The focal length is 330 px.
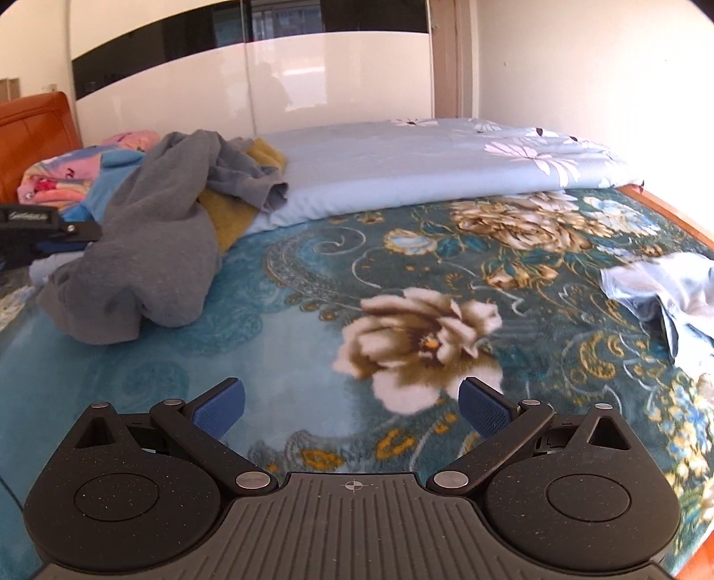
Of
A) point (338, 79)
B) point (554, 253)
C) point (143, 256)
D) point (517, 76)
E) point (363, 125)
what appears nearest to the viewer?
point (143, 256)

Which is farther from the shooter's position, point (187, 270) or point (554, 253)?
point (554, 253)

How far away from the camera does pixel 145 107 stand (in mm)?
1321

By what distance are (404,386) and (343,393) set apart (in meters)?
0.048

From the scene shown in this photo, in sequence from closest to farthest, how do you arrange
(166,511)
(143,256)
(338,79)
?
(166,511)
(143,256)
(338,79)

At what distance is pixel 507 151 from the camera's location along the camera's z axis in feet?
2.197

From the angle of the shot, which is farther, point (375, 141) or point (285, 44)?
point (285, 44)

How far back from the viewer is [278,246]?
0.476 meters

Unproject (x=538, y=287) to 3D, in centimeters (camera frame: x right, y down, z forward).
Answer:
(21.1, -2.2, 33.9)

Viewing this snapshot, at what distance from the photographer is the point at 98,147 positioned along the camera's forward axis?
93.7cm

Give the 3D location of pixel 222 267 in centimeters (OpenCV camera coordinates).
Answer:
(-18.3, -5.5, 44.4)

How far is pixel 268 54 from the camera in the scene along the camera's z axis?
1.352 meters

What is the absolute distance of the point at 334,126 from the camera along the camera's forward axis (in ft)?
4.131

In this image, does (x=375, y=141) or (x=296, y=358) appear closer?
(x=296, y=358)

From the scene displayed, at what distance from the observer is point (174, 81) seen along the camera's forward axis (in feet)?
4.255

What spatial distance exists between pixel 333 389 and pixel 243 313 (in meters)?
0.151

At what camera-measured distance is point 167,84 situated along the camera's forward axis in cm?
129.0

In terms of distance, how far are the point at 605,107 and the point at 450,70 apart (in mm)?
1868

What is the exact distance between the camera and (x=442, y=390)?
9.68 inches

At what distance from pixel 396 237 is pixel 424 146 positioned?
387 millimetres

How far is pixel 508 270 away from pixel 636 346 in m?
0.181

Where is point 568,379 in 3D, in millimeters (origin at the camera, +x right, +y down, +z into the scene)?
(181, 61, 235)

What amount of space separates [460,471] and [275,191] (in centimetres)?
49.6
